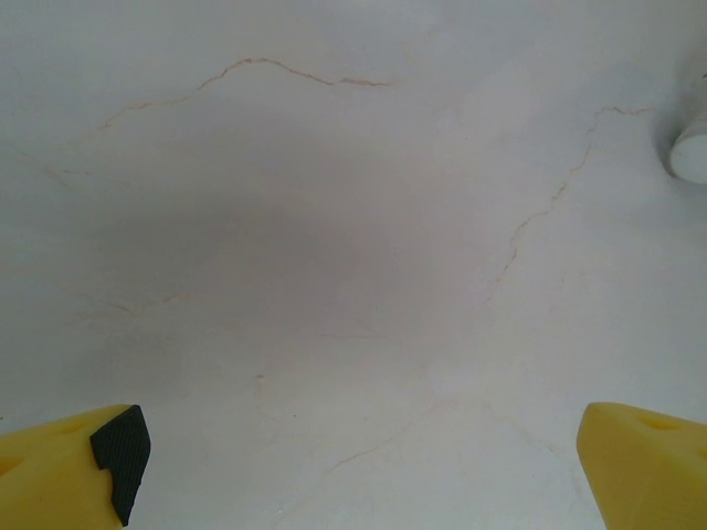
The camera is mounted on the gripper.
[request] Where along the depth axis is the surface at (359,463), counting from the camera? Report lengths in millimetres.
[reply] Estimated at 166 millimetres.
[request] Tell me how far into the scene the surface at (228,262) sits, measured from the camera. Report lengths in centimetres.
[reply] Somewhere near 16.0 centimetres.
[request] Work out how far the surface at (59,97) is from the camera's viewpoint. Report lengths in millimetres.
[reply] The depth is 146 millimetres.
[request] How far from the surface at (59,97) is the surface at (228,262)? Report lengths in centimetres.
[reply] I get 7.9 centimetres.
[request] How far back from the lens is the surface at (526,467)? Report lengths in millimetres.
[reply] 201 millimetres or so.
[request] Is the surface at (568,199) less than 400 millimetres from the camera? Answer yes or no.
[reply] Yes.
